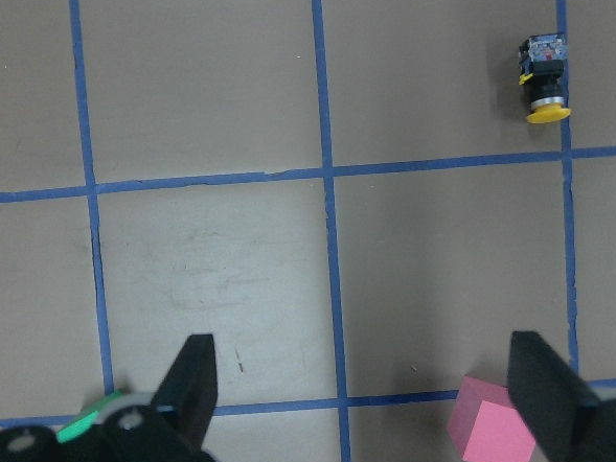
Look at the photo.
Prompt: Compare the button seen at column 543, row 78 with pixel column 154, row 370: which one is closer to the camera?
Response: The button seen at column 543, row 78.

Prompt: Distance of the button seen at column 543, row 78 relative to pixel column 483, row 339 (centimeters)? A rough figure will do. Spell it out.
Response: Twenty-six centimetres.

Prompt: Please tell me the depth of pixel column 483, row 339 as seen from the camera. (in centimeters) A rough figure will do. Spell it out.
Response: Fifty centimetres.

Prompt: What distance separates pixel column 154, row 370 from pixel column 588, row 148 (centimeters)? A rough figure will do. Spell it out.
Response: Forty-nine centimetres.

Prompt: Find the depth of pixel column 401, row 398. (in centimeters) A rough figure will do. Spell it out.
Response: Fifty centimetres.

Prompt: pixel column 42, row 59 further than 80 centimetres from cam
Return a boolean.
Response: False

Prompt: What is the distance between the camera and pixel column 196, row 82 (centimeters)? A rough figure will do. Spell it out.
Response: Forty-nine centimetres.

